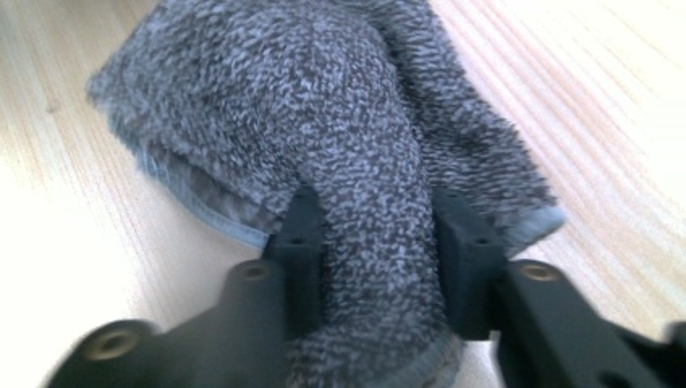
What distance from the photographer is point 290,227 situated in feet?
0.250

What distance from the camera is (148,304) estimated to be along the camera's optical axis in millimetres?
118

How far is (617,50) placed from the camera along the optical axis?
131 mm

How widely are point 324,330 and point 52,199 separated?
0.400 feet

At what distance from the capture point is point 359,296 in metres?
0.075

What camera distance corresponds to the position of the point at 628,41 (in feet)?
0.430

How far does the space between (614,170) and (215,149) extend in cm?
12.9

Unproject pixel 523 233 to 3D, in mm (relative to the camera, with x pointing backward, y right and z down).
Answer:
(-89, 46, 10)

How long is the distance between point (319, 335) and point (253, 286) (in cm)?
2.0

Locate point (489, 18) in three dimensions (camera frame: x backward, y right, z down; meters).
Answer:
(-0.138, 0.058, -0.069)

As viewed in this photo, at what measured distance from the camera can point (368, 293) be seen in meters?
0.075

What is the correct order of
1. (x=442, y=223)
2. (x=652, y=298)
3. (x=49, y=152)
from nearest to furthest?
1. (x=442, y=223)
2. (x=652, y=298)
3. (x=49, y=152)

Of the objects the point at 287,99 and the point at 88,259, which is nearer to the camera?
the point at 287,99

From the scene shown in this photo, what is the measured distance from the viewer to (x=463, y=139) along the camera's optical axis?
0.097 meters

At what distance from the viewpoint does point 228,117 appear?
9.3cm

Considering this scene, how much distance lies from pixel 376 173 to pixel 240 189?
35 mm

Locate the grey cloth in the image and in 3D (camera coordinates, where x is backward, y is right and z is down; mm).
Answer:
(364, 162), at (-86, 5, -8)

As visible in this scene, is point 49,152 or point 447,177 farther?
point 49,152
